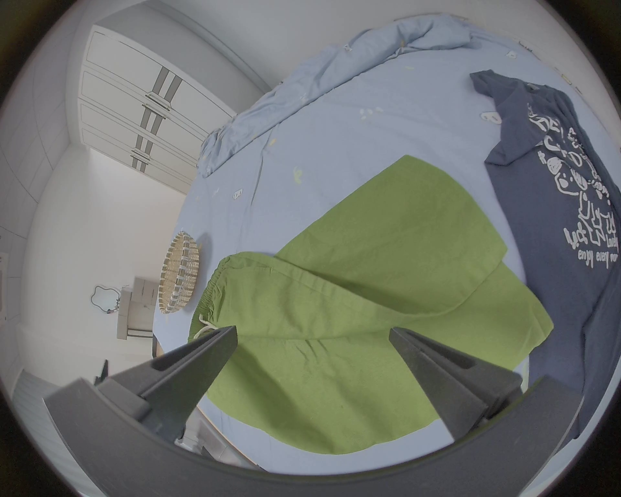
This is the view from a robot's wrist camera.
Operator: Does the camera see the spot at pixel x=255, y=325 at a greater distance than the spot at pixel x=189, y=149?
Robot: No.
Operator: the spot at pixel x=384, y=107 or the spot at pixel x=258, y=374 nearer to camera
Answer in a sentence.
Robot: The spot at pixel x=258, y=374 is the nearer one.
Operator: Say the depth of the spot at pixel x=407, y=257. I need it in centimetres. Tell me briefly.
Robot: Around 15.5 cm.
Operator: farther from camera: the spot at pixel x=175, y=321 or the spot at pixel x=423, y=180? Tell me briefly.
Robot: Looks like the spot at pixel x=175, y=321.
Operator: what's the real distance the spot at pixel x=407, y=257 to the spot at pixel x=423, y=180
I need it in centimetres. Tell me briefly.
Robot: ~8.4 cm
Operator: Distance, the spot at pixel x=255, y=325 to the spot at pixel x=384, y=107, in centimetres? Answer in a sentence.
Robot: I get 44.4 cm.
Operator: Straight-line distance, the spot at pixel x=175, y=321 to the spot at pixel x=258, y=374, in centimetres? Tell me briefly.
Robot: About 51.6 cm, straight-line.
